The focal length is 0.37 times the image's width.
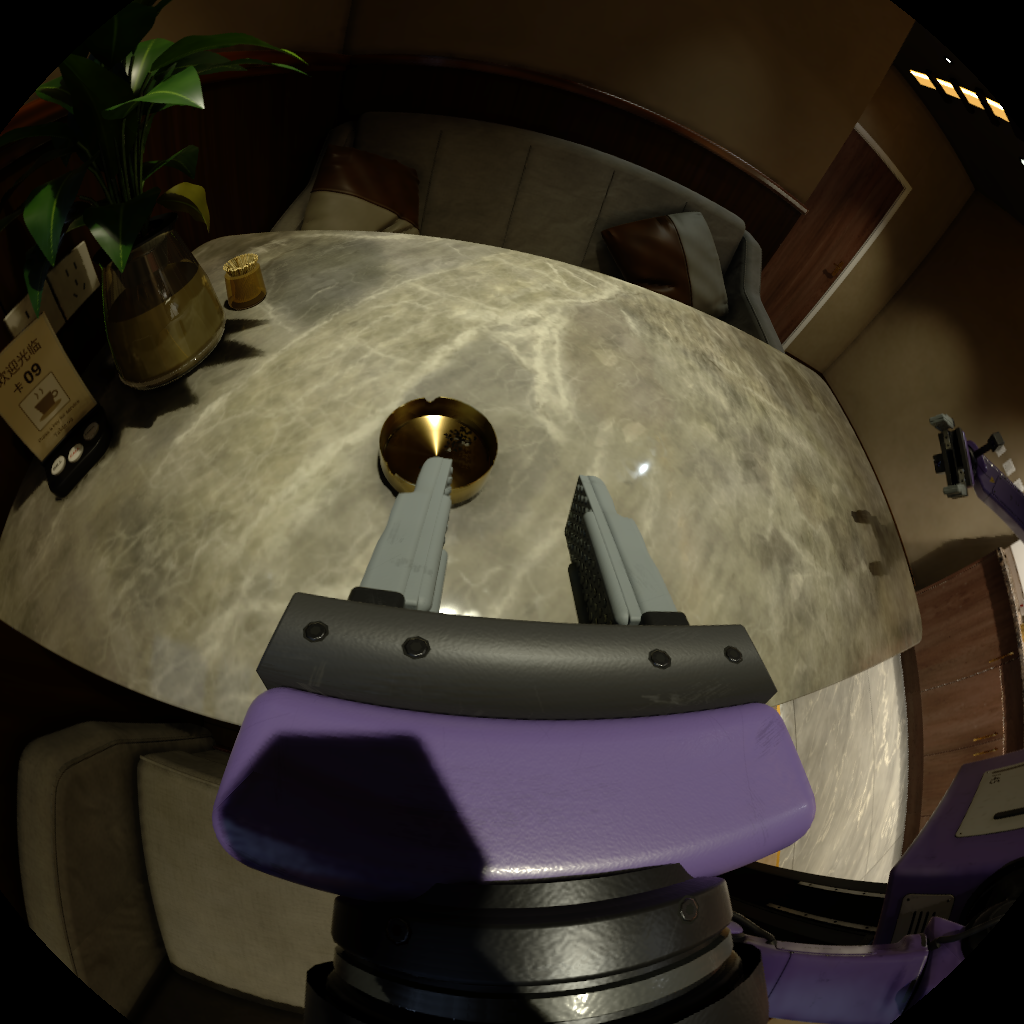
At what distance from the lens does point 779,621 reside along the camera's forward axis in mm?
361

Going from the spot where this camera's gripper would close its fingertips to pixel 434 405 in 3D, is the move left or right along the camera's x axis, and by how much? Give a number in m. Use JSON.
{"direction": "left", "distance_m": 0.074}

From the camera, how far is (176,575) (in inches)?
9.12

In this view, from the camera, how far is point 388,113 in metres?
0.691

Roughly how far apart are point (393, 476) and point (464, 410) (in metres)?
0.102

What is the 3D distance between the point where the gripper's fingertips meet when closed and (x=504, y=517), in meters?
0.183

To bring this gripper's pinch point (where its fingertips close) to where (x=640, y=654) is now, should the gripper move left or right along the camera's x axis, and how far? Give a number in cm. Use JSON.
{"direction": "right", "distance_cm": 2.4}

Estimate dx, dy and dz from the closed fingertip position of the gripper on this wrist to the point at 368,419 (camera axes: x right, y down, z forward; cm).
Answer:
(-13.9, -8.4, 19.5)

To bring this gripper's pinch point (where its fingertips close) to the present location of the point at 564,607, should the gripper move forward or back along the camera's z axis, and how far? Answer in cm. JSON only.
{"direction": "forward", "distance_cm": 15.7}

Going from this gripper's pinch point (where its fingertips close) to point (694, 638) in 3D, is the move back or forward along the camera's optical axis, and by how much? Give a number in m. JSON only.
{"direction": "back", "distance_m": 0.085}

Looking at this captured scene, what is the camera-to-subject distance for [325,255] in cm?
47.6

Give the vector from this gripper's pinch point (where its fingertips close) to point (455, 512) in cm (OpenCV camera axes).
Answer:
(-4.8, 0.6, 17.3)

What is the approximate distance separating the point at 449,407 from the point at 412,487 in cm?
10.3

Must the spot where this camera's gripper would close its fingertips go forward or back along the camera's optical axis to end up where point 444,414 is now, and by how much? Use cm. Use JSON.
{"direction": "forward", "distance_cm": 21.5}

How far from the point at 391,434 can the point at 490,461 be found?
3.84 inches

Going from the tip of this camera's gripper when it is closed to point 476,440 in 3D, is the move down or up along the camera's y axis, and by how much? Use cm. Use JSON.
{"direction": "up", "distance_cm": 6.3}

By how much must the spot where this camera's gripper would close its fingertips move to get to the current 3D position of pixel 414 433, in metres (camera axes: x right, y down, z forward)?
(-0.093, -0.069, 0.198)

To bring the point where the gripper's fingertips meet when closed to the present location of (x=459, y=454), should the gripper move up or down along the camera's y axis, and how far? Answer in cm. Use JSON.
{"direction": "up", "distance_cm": 4.8}

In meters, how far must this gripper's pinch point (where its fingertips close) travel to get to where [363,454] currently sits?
0.227

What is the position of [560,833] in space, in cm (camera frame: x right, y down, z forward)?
(0.6, 4.0, 3.6)
